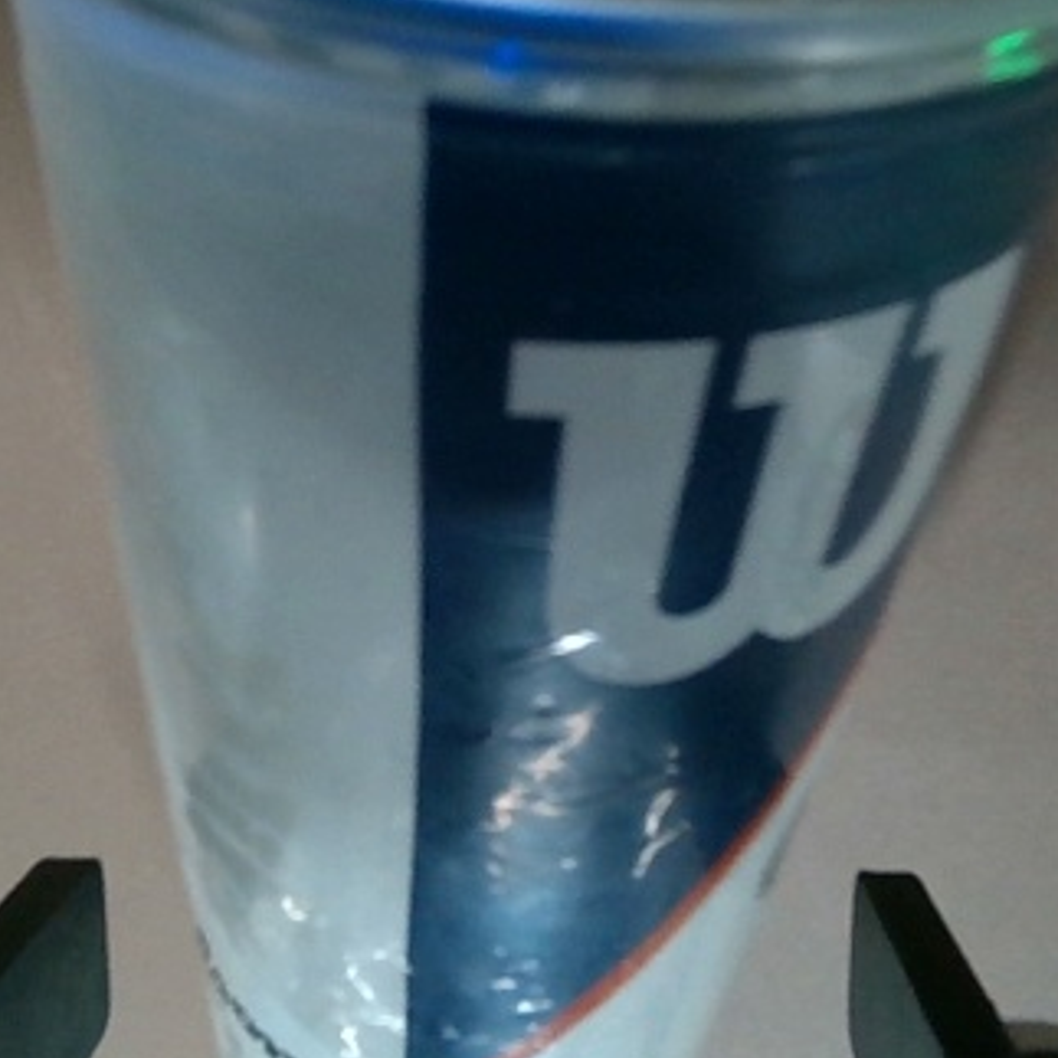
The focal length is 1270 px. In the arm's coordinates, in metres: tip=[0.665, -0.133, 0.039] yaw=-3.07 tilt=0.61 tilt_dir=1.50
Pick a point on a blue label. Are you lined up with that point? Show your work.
Blue label: pixel (663, 299)
Where the gripper would land if lowered vertically: (480, 942)
Gap right in the image ≈ 0.021 m
Gap up in the image ≈ 0.109 m
Image right, in the arm's axes = (cos(yaw), sin(yaw)) = (cos(-3.07), sin(-3.07)) = (-0.997, -0.072)
Image up, in the arm's axes = (-sin(yaw), cos(yaw)) = (0.072, -0.997)
Move = gap right * image right + gap up * image up = 0.021 * (-0.997, -0.072) + 0.109 * (0.072, -0.997) = (-0.013, -0.110) m
Goal = tip + move = (0.665, -0.133) + (-0.013, -0.110) = (0.652, -0.243) m
Length of the move = sqrt((-0.013)^2 + (-0.110)^2) = 0.111 m
Lined up (within 0.02 m)? 0.111 >= 0.02, so no
